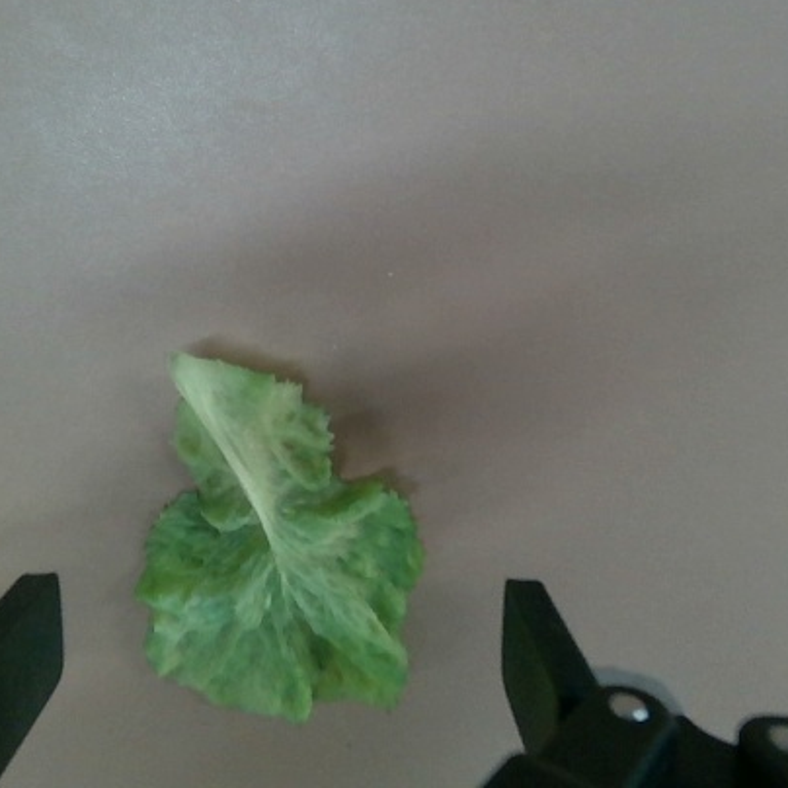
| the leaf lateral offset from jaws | 12 mm left |
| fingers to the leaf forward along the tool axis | 134 mm |
